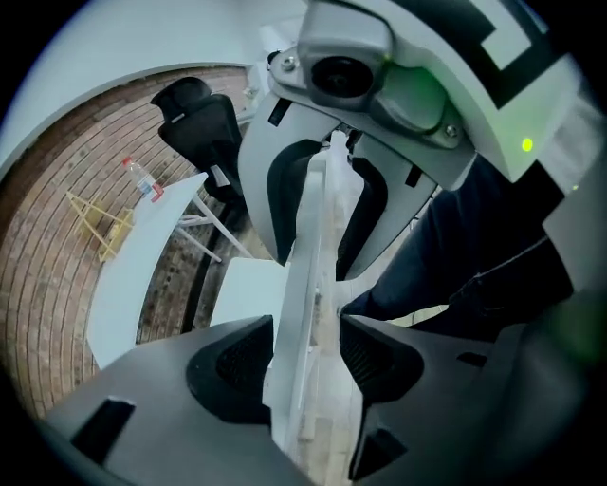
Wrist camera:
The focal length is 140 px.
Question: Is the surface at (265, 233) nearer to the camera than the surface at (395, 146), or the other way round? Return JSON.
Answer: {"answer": "surface at (395, 146)"}

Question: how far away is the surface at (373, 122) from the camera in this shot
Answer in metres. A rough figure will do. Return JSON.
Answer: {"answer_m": 0.06}

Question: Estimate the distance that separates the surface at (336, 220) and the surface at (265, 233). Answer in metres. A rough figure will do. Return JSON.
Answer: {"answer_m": 1.14}

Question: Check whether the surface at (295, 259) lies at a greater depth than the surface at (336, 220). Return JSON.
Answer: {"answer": false}

